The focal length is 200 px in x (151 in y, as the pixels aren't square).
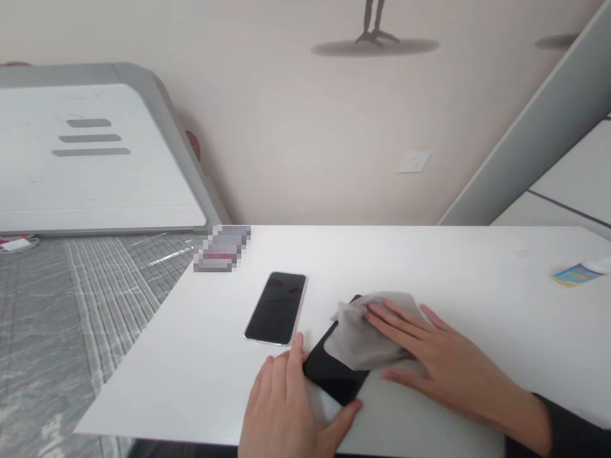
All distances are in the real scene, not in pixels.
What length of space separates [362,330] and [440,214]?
0.841 meters

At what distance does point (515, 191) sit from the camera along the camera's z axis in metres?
0.685

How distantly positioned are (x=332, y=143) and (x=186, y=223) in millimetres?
647

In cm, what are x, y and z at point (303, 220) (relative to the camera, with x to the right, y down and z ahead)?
(-1.2, -5.0, 88.3)

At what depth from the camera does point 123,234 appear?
77.6 centimetres

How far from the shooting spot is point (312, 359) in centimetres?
27.3

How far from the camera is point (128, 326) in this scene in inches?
18.84

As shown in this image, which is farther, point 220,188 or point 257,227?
point 220,188

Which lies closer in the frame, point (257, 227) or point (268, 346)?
point (268, 346)

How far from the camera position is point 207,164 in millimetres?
719

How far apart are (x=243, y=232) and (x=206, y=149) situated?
18.07 inches

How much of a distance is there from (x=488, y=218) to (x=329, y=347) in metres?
0.867

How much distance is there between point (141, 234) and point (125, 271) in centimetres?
22.7

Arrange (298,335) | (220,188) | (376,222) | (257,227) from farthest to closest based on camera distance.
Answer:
(376,222), (220,188), (257,227), (298,335)

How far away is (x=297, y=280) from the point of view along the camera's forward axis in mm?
363

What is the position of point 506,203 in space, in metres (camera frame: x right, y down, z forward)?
(0.697, -0.119, 0.719)

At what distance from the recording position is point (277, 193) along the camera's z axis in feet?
2.653

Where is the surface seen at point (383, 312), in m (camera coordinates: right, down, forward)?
(0.115, 0.164, 0.298)

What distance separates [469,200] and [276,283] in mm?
871

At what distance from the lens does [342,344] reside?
267 millimetres

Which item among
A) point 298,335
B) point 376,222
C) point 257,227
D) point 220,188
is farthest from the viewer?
point 376,222

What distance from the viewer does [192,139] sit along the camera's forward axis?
0.661 m

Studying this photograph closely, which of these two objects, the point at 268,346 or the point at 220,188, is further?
the point at 220,188
